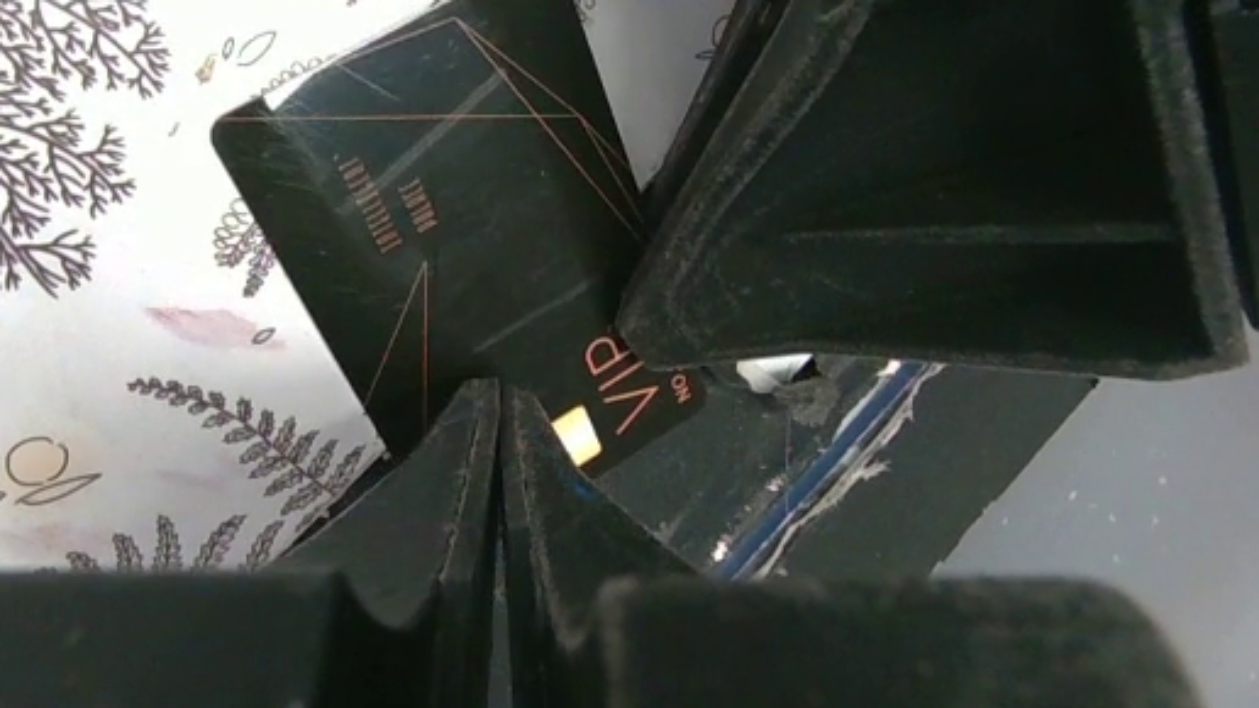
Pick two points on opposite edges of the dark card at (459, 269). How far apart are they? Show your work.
True size ≈ 5.5 cm
Endpoints: (325, 339), (633, 180)
Size in pixels = √((633 − 325)² + (339 − 180)²) = 347 px
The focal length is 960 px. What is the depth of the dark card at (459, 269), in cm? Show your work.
Distance from the camera = focal length × true size ÷ size in pixels = 960 × 5.5 ÷ 347 = 15.2 cm
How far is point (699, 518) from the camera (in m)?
0.191
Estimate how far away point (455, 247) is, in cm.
14.3
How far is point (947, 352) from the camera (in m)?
0.126
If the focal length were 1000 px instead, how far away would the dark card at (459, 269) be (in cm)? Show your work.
Distance from the camera = focal length × true size ÷ size in pixels = 1000 × 5.5 ÷ 347 = 15.9 cm
